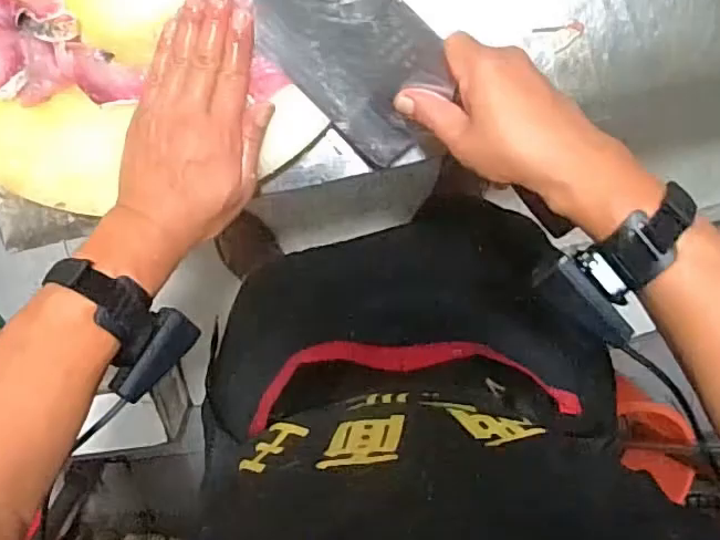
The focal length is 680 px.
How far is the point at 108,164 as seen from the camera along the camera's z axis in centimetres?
46.3

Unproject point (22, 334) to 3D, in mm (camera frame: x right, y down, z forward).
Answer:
(-192, 41, 357)

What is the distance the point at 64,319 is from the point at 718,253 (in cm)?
37.5

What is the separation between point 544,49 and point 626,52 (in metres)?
0.071

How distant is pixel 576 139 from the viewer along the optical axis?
373 millimetres

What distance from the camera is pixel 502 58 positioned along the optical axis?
39.4 cm

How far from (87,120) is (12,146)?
0.066 meters

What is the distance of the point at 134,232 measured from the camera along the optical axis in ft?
1.374

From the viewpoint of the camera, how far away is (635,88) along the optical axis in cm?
51.1

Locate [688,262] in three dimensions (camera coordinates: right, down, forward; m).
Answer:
(0.183, 0.000, 0.345)

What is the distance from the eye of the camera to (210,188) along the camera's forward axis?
16.98 inches

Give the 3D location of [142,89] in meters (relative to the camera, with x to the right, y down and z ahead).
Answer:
(-0.150, -0.126, 0.446)

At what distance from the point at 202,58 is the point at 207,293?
905mm

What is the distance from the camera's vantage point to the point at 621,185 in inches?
14.09

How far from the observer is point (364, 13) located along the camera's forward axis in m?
0.416

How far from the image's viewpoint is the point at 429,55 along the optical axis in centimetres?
41.9

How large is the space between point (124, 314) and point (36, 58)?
202 mm
